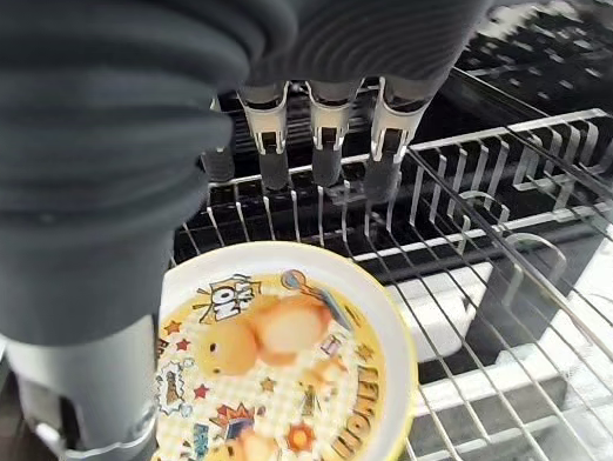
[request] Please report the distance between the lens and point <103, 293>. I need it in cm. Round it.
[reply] roughly 6 centimeters
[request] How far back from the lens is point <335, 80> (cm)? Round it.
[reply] roughly 9 centimeters
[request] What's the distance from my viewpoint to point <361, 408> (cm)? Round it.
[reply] roughly 21 centimeters
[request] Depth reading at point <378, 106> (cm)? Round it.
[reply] roughly 12 centimeters
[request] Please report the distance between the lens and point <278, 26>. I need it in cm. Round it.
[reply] roughly 6 centimeters
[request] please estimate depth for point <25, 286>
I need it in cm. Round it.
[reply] roughly 6 centimeters
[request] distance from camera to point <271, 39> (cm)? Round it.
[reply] roughly 6 centimeters
